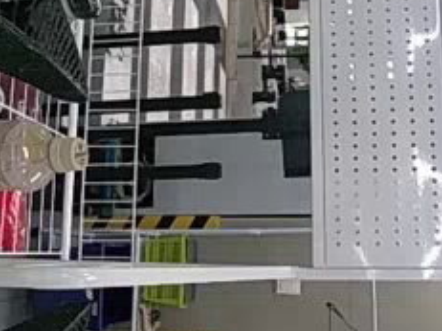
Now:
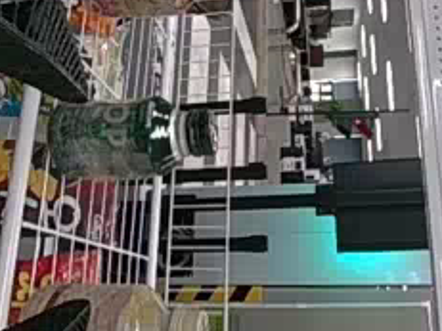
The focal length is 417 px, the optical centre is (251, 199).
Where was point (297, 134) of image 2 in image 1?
[269, 79]
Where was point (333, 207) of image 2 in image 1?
[278, 131]
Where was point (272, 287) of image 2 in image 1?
[229, 217]
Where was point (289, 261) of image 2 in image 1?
[243, 188]
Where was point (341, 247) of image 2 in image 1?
[287, 172]
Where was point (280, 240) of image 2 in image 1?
[233, 167]
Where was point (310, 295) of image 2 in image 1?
[265, 224]
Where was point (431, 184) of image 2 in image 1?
[313, 71]
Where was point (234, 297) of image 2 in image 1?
[193, 225]
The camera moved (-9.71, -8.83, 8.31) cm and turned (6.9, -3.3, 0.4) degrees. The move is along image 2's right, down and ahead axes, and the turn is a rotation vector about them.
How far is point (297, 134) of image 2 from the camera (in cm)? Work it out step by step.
Match in image 1: (269, 79)
Lens distortion: small
Corrected for the turn = (269, 79) rotated by (-6.9, 3.3, -0.4) degrees = (292, 131)
Disparity in x = 292 - 297 = -5 px, too small to triangulate
Depth by eye: about 952.9 cm
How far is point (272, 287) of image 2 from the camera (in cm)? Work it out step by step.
Match in image 1: (229, 217)
Lens distortion: small
Corrected for the turn = (229, 217) rotated by (-6.9, 3.3, -0.4) degrees = (253, 268)
Disparity in x = 253 - 272 = -19 px
Pixels from centre = 253 - 251 = 2 px
Depth = (focal length * move right - pixels from centre * move ahead) / disparity = (417 * (-9.71) - 2 * 8.31) / (-19) = (-4049.07 - 16.62) / (-19) = -4065.69 / (-19) = 214.0 cm
